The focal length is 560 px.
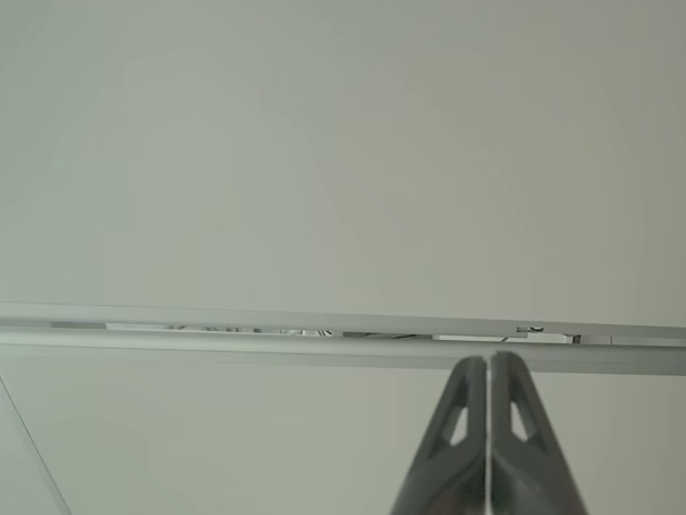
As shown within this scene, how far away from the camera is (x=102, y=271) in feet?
2.592

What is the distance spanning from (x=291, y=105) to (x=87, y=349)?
0.418 m

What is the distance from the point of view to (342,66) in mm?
614

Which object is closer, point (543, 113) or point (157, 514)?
point (543, 113)

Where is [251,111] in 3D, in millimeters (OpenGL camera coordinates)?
(-93, 154, -658)

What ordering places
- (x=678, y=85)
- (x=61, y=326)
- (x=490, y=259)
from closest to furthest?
(x=678, y=85) < (x=490, y=259) < (x=61, y=326)

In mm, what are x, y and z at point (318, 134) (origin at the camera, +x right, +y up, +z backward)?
(-23, 132, -649)

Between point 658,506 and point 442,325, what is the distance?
45.2 cm

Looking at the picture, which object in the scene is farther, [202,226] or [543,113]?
[202,226]

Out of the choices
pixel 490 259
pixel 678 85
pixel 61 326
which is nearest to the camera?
pixel 678 85

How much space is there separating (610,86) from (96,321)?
27.10 inches

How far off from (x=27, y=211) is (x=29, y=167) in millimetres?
57

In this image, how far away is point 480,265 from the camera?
66.1 cm

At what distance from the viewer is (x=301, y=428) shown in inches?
31.01

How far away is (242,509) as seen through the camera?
34.57 inches

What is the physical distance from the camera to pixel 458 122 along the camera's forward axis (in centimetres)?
60.3

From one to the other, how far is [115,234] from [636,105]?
621 mm

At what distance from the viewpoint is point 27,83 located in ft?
2.337

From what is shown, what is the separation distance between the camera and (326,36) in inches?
23.87

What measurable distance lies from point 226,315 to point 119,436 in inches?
10.61

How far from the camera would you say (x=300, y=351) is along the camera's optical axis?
73.2 centimetres

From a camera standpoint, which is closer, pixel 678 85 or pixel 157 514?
pixel 678 85

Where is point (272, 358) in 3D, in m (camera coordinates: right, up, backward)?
(-0.088, -0.130, -0.749)
